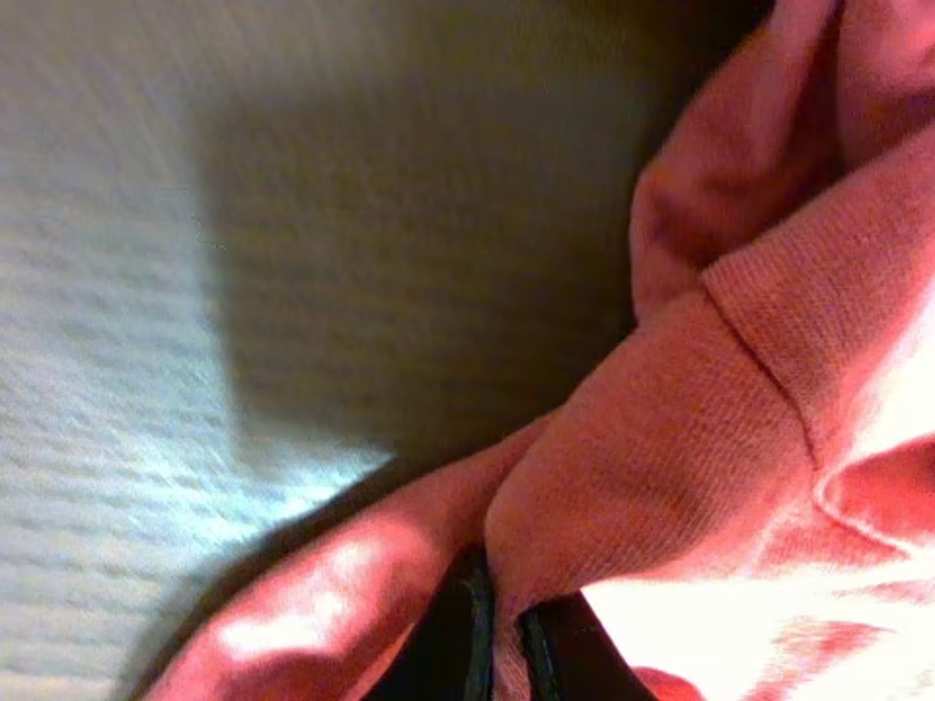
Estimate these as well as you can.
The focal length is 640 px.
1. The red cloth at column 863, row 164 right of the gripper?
Yes
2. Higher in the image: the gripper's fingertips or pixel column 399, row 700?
In the image, the gripper's fingertips appear higher than pixel column 399, row 700.
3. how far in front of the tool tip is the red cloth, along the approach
2.0 cm ahead.
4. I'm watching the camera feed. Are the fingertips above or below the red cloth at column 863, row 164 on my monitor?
In the shot, the fingertips are below the red cloth at column 863, row 164.
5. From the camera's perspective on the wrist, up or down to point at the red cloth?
The answer is up.
